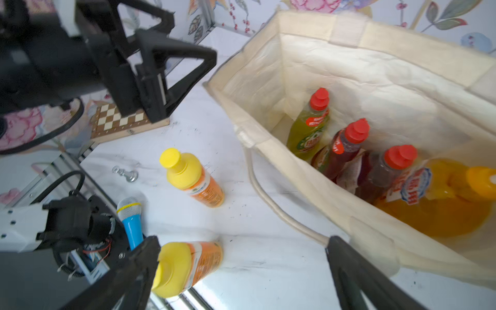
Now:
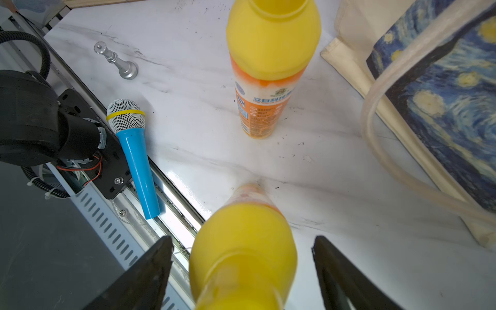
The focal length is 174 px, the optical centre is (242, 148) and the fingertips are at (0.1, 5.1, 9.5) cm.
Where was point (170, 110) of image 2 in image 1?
[157, 198]
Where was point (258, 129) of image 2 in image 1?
[208, 202]
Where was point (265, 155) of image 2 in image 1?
[221, 218]
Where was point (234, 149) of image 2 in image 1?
[201, 218]
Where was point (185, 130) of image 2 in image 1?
[168, 209]
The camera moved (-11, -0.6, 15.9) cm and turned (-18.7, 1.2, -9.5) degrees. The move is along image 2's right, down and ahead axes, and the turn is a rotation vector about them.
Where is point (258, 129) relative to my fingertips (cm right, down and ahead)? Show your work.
Same point in image 1: (208, 202)
Lens distortion: small
Corrected for the turn = (208, 202) rotated by (18.7, -1.2, 9.5) degrees = (202, 138)
Shift in x = 202 - 258 = -56 px
Pixels from centre = 202 - 242 = -40 px
Depth = (focal length · move right - pixels from centre · move ahead) / shift = (174 · (-11) - (-40) · 15.9) / (-56) = (-1914 - (-636)) / (-56) = -1278 / (-56) = 22.8 cm
Right of the camera = (x - centre x) · depth / focal length = (258 - 242) · 22.8 / 174 = 2.1 cm
Down from the camera = (y - centre y) · depth / focal length = (129 - 148) · 22.8 / 174 = -2.5 cm
From the fingertips = (right, down, depth) - fingertips = (2.1, -2.5, 22.8) - (0.1, 5.1, 9.5) = (2.0, -7.6, 13.3) cm
Between the fingers? no
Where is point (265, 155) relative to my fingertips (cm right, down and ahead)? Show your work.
Same point in image 1: (221, 218)
Lens distortion: small
Corrected for the turn = (221, 218) rotated by (18.7, -1.2, 9.5) degrees = (213, 154)
Shift in x = 213 - 265 = -52 px
Pixels from centre = 213 - 242 = -29 px
Depth = (focal length · move right - pixels from centre · move ahead) / shift = (174 · (-11) - (-29) · 15.9) / (-52) = (-1914 - (-461.1)) / (-52) = -1452.9 / (-52) = 27.9 cm
Right of the camera ≈ 3.8 cm
Down from the camera ≈ 1.0 cm
From the fingertips = (right, down, depth) - fingertips = (3.8, 1.0, 27.9) - (0.1, 5.1, 9.5) = (3.7, -4.1, 18.4) cm
Between the fingers? no
